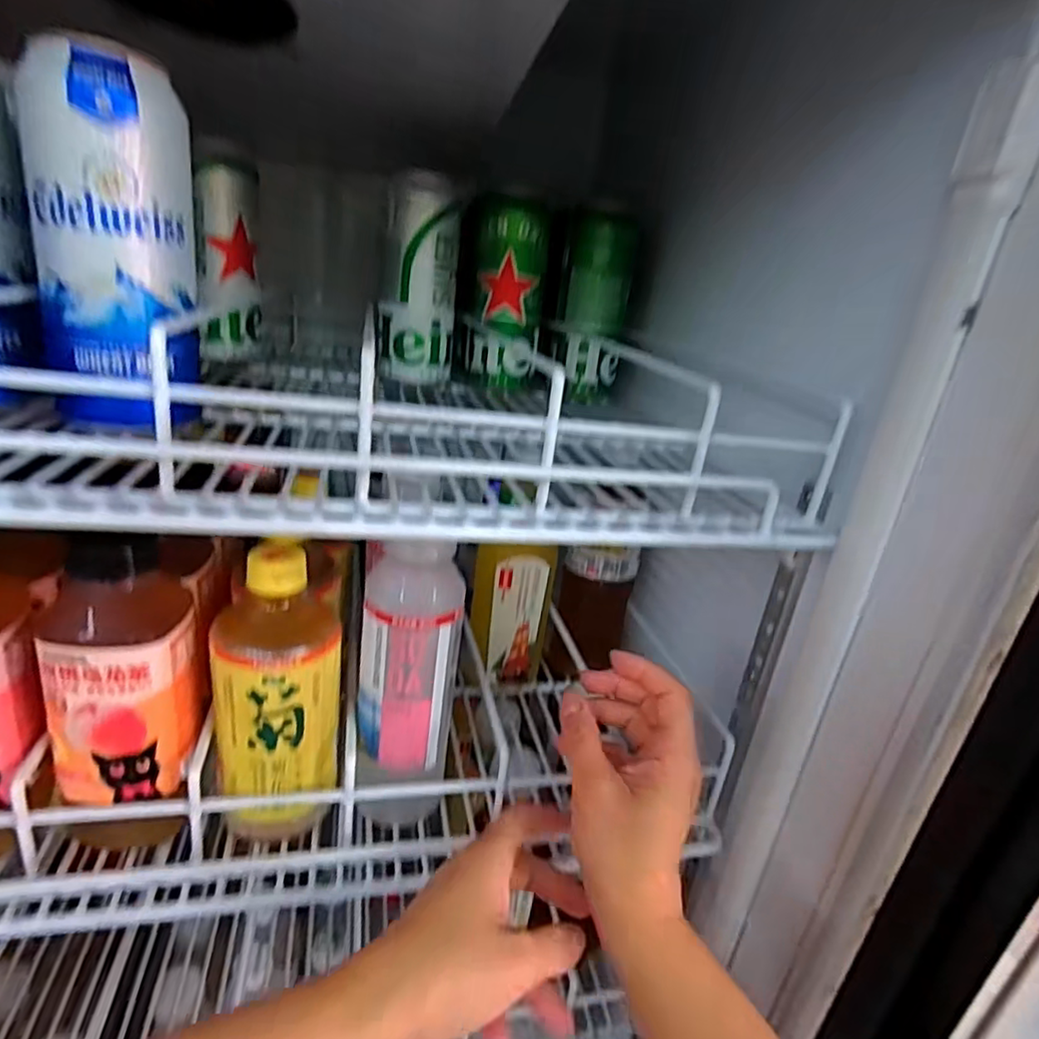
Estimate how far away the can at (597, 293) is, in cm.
56.7
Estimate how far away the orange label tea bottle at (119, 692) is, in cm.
33.1
